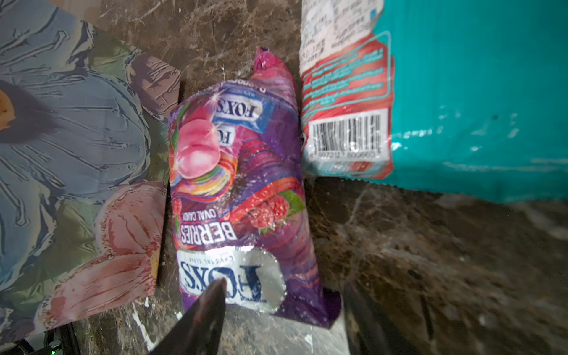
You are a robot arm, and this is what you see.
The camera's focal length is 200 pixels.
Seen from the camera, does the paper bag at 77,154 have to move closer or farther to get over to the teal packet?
closer

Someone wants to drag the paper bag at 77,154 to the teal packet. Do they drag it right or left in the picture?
right

